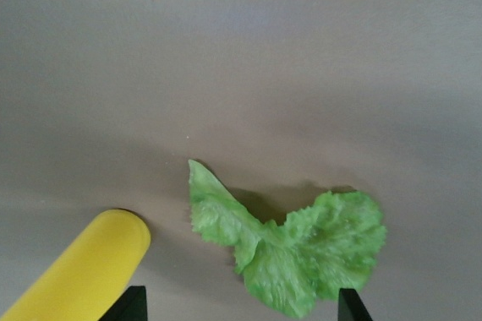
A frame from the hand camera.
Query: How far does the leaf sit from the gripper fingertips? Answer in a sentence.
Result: The straight-line distance between the gripper tips and the leaf is 7.8cm.
